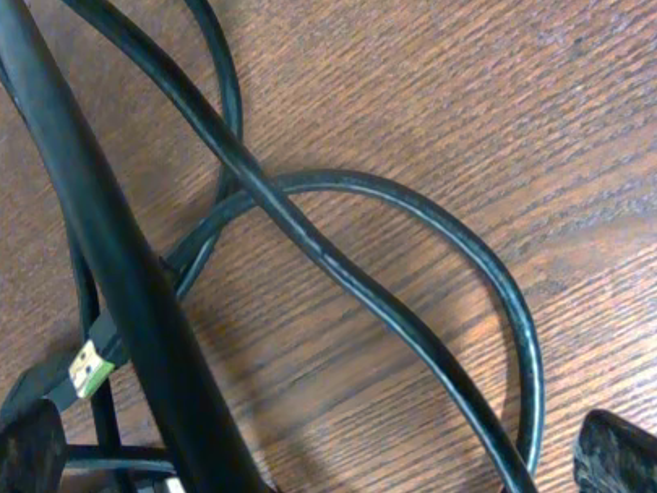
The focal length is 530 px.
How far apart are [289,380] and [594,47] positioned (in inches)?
4.65

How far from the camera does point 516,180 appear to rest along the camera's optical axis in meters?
0.134

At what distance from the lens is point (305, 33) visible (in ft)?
0.492

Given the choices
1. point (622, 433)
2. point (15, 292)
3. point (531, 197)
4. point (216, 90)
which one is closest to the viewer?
point (622, 433)

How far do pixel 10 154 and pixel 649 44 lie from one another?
0.648 feet

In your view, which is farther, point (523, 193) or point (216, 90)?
point (216, 90)

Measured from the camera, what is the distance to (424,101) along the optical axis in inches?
5.52

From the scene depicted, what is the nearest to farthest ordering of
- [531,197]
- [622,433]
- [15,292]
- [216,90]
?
[622,433] < [531,197] < [216,90] < [15,292]

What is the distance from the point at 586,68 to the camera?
128 millimetres

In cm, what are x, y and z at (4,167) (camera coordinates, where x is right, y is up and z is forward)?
(-11.4, 2.8, 18.4)

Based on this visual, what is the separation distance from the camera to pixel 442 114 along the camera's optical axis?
0.139m

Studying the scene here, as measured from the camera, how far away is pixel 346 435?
14.8 cm

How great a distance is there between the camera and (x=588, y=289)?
0.129 m

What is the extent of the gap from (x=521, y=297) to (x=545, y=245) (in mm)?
14

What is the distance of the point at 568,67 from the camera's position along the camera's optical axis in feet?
0.425

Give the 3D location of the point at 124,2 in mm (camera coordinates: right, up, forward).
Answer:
(-66, 79, 168)

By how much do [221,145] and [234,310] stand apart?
4.9cm

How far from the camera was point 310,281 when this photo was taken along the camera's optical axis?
0.150 m

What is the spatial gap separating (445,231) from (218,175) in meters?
0.069

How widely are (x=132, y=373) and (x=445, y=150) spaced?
0.118 meters

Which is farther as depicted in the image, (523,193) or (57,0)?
(57,0)

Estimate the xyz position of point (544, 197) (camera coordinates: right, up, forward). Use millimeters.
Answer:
(54, 12, 132)
